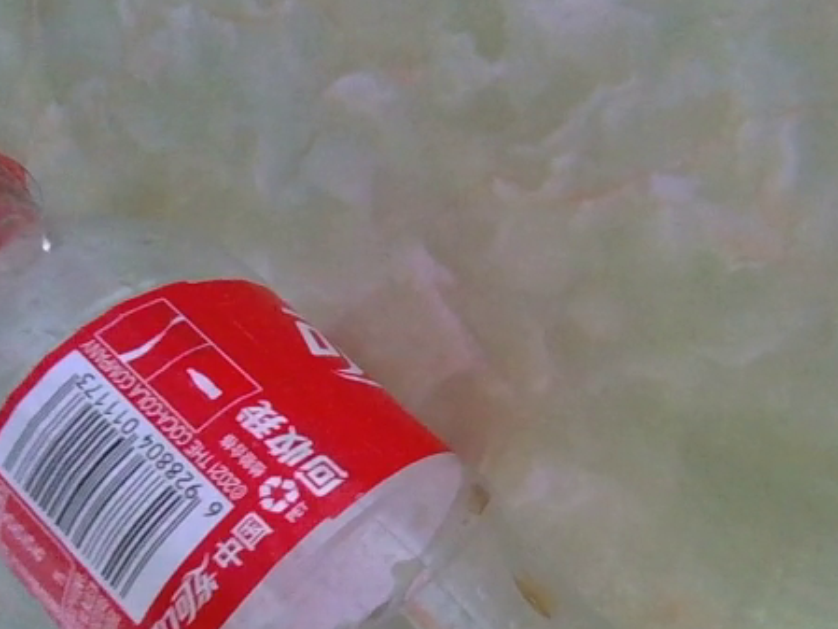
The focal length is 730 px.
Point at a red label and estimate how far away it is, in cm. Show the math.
Position in the image: (167, 454)
Edge pixels: (40, 596), (319, 334)
Apparent size = sqrt((319 - 40)^2 + (596 - 334)^2) = 383 px
Actual size: about 5.3 cm
Depth = focal length * actual size / apparent size = 730 * 5.3 / 383 = 10.1 cm
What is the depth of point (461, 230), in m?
0.128
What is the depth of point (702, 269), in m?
0.111
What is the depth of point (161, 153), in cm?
15.8
